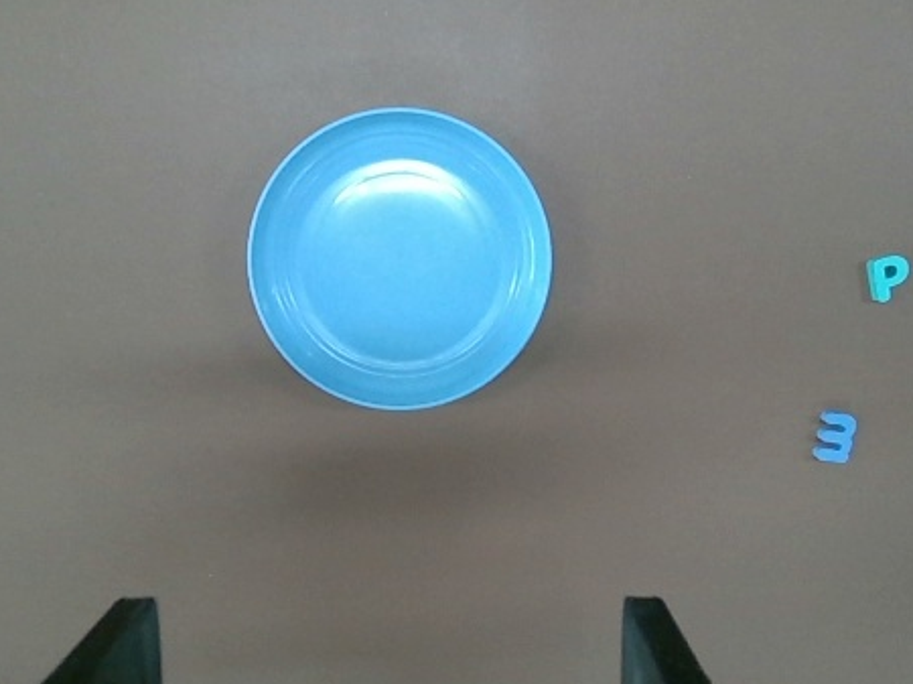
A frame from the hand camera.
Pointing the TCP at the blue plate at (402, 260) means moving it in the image up.
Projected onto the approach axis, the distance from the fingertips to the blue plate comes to 0.373 meters.
